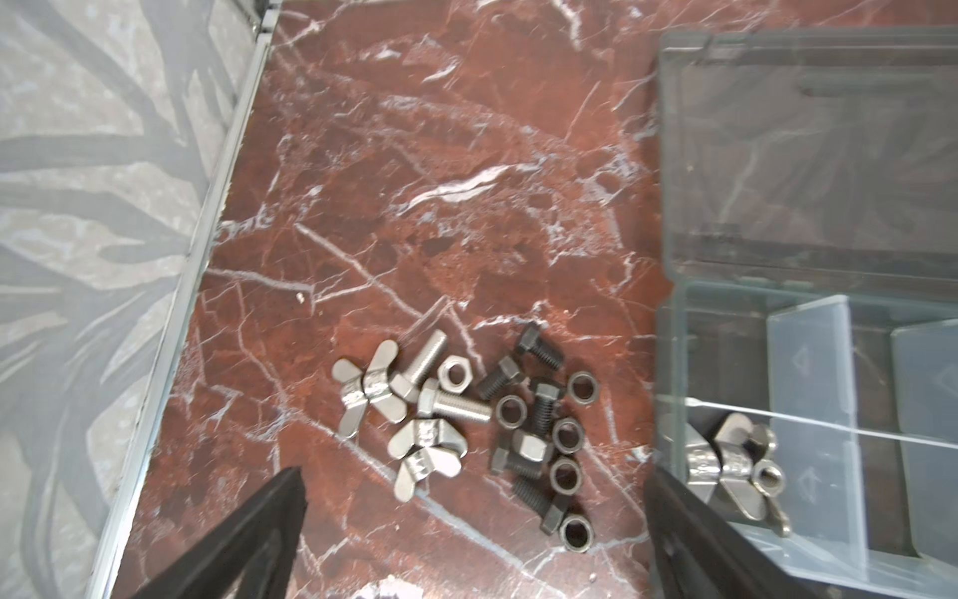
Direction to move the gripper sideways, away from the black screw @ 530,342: left.
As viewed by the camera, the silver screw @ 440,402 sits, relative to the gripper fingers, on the left.
